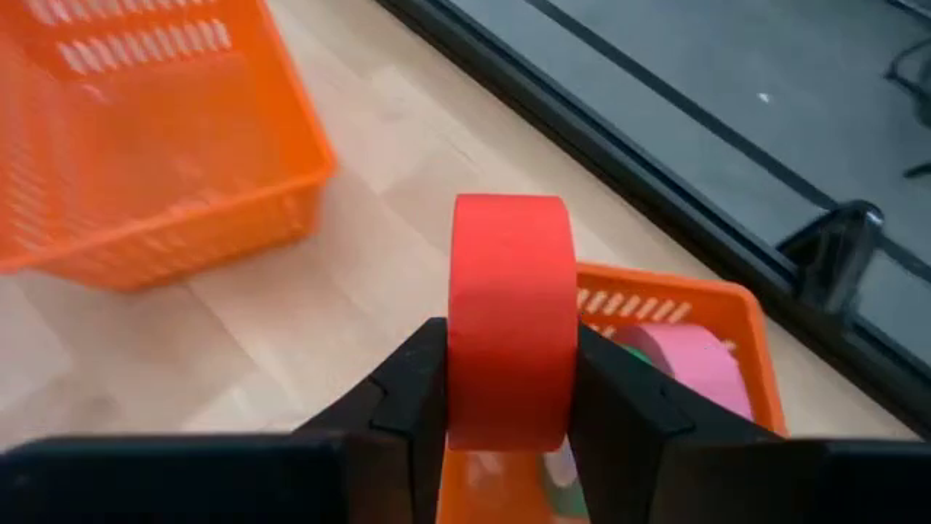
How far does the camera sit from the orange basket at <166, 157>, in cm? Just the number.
23.2
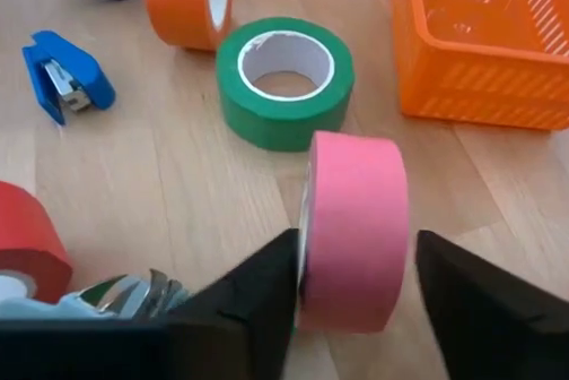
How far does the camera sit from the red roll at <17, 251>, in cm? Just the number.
9.6
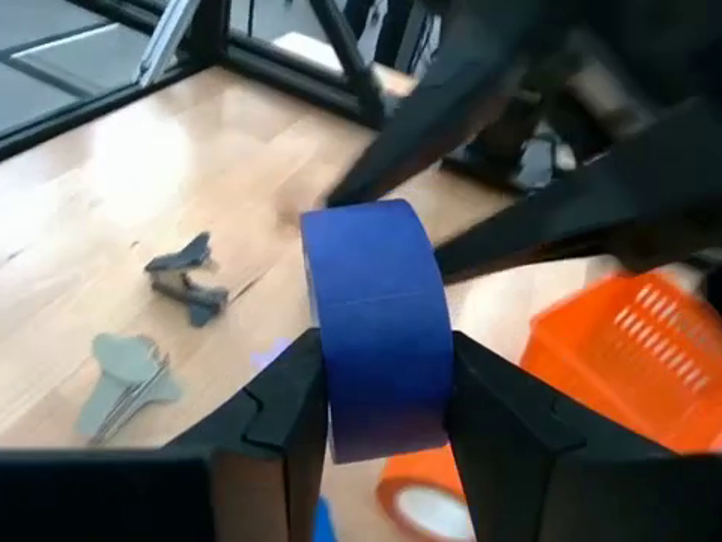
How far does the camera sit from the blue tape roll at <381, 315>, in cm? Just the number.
9.2
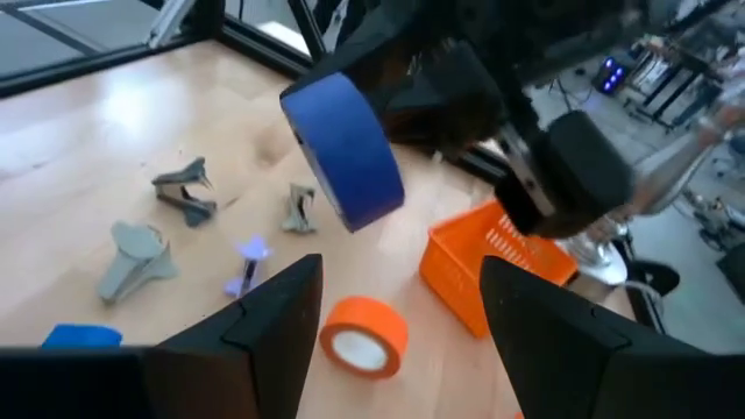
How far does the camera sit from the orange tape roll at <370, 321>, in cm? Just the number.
25.4
